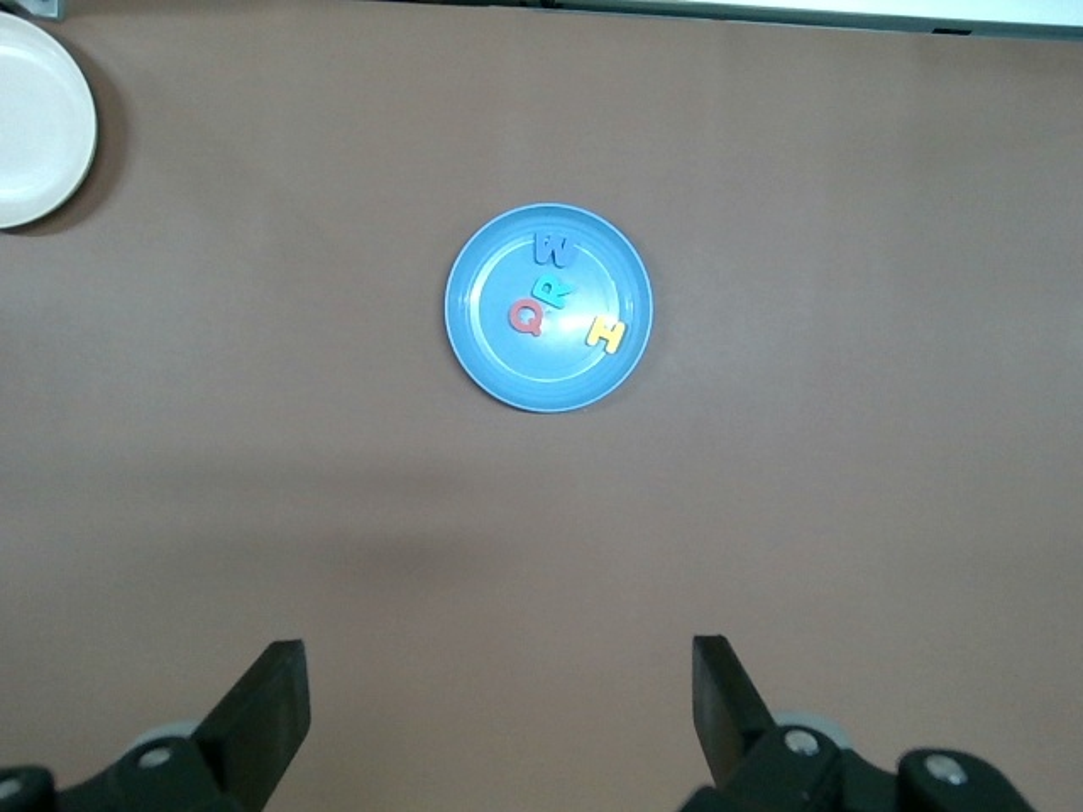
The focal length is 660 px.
### What's the camera's distance to the blue plate at pixel (510, 364)? In inches, please. A rough figure will do. Tell me briefly.
About 25 in.

### Quick check: how far is the blue plate at pixel (510, 364) from the beige plate at pixel (34, 119)? In inches, please. A rough figure will do. Tell me briefly.
Close to 20 in.

### need width of the blue plate at pixel (510, 364)
In inches, please. A rough figure will do. Tell me briefly.
Looks like 8 in.

### Can you tell how far the beige plate at pixel (34, 119) is from the camera? In inches, please. A rough figure will do. Tell me briefly.
Around 24 in.

